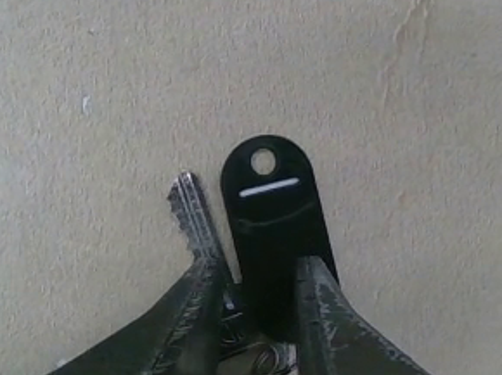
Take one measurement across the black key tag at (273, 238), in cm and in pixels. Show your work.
Physical size ≈ 2.2 cm
Edge pixels: (233, 246), (325, 229)
Size in pixels = √((325 - 233)² + (246 - 229)²) = 94 px
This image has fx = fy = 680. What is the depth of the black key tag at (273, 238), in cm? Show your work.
Distance = focal length · physical size / size in pixels = 680 · 2.2 / 94 = 15.9 cm
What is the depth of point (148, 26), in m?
0.152
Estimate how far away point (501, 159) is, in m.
0.172
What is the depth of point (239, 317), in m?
0.151
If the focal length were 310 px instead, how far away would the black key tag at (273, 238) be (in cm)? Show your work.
Distance = focal length · physical size / size in pixels = 310 · 2.2 / 94 = 7.3 cm
